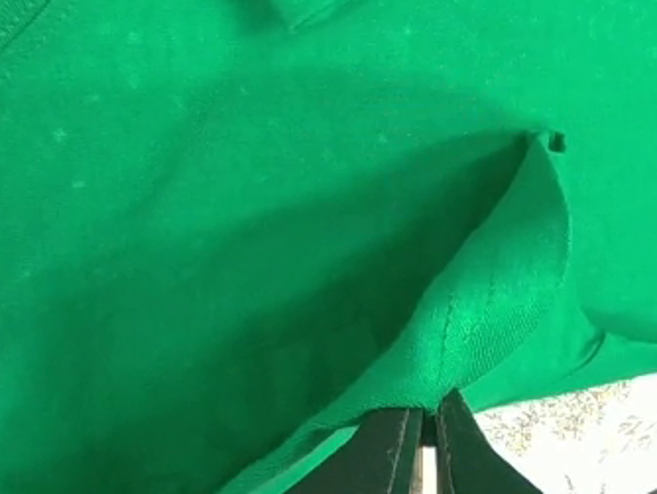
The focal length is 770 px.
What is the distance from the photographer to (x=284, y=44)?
0.659ft

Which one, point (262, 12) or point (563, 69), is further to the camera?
point (563, 69)

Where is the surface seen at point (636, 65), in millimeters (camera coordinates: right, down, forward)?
(106, -62, 258)

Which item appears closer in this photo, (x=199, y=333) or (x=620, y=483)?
(x=199, y=333)

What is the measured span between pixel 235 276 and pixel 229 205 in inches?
0.81

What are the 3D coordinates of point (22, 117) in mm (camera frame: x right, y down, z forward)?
(-66, -28, 181)

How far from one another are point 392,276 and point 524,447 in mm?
111

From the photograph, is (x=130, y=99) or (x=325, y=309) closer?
(x=130, y=99)

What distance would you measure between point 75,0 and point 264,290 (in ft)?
0.287

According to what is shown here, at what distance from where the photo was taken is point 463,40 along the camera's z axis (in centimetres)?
22.4

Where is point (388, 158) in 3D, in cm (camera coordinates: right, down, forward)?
(1.8, -2.5, 22.7)

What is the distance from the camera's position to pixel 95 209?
0.195 meters

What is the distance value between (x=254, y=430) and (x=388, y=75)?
112 millimetres

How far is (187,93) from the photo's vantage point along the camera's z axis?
19.5 cm

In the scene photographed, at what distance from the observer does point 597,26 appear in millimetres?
245

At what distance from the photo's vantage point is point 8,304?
0.195 m

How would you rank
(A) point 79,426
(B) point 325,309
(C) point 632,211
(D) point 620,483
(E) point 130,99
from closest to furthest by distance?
(E) point 130,99
(A) point 79,426
(B) point 325,309
(C) point 632,211
(D) point 620,483

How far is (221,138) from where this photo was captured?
7.98 inches

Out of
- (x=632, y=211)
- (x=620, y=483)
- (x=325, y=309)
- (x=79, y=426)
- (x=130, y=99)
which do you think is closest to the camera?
(x=130, y=99)

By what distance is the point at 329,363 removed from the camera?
0.782ft

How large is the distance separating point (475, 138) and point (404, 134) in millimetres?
26

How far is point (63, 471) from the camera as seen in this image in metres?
0.215

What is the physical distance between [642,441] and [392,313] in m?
0.169
